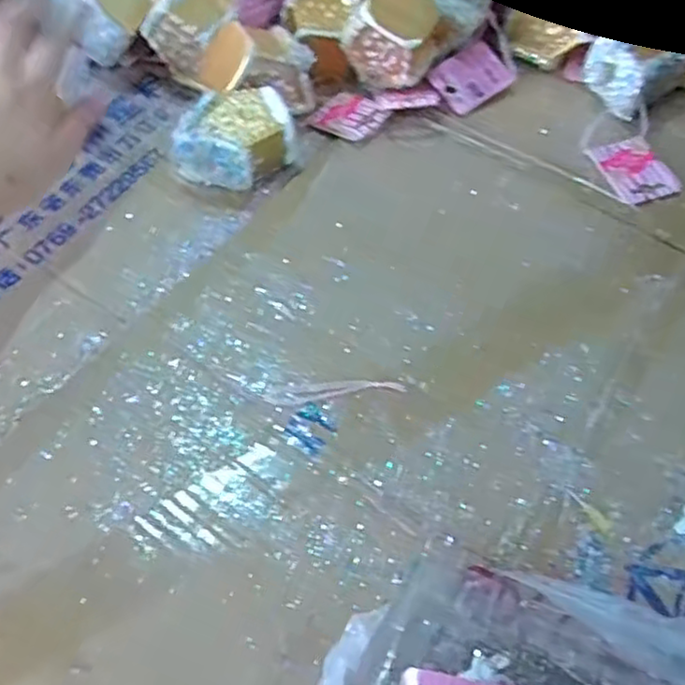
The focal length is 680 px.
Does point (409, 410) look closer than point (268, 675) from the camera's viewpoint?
No

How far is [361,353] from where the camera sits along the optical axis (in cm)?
43.2

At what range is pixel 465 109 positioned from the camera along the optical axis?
550mm

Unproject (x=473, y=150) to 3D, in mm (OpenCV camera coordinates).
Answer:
(100, -148, 525)

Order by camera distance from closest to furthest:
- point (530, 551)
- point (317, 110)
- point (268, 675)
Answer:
point (268, 675)
point (530, 551)
point (317, 110)

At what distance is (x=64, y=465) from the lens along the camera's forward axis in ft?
1.284

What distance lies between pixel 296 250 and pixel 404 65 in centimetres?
17.7

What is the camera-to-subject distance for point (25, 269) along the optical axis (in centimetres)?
48.2

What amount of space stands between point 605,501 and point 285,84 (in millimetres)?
377

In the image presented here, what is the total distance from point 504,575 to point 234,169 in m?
0.327

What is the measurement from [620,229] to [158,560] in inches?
14.60

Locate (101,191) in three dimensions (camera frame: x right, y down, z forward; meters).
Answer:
(-0.183, -0.115, 0.520)

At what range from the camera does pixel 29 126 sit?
45.0 cm

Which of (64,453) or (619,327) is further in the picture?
(619,327)

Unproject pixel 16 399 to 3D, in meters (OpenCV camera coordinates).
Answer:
(-0.202, 0.035, 0.422)

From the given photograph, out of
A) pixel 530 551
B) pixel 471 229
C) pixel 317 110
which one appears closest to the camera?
pixel 530 551

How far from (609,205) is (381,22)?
21.4 centimetres

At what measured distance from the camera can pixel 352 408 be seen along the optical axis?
0.413 metres

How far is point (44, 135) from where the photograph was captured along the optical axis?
1.505 ft

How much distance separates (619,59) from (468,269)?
218 millimetres

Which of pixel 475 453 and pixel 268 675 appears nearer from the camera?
pixel 268 675

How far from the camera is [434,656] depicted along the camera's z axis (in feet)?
1.095

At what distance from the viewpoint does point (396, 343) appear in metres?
0.433
